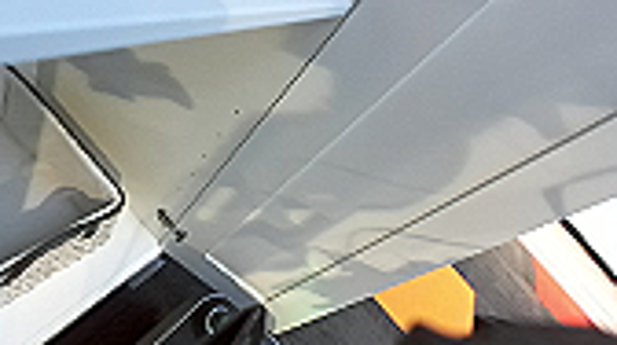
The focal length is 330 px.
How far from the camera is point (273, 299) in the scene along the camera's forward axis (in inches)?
32.71

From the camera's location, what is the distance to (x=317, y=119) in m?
0.492

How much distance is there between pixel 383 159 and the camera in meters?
0.488

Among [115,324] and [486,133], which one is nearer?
[486,133]

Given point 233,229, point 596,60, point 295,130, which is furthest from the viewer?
point 233,229

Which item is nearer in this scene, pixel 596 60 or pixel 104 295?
pixel 596 60

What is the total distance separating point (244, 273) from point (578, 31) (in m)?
0.747

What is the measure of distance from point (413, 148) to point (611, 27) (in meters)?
0.228

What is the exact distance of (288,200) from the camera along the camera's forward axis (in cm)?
61.2

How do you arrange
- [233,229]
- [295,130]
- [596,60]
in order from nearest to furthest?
[596,60] < [295,130] < [233,229]

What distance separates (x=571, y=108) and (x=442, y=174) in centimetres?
16.1

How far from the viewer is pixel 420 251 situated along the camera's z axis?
22.06 inches

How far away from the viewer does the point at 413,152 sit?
463 millimetres

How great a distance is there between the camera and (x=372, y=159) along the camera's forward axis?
495 mm

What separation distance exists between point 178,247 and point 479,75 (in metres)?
0.780

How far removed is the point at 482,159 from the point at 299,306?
1.829ft

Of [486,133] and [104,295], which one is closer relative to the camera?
[486,133]

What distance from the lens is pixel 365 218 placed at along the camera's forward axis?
0.567m

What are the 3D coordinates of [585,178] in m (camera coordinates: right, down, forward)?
(0.342, -0.004, 0.397)

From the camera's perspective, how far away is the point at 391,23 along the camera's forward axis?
1.253 ft

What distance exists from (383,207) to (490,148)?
0.595ft

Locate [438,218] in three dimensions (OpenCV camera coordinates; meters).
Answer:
(0.209, 0.057, 0.510)

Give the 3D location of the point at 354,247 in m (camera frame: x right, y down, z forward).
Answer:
(0.094, 0.124, 0.618)
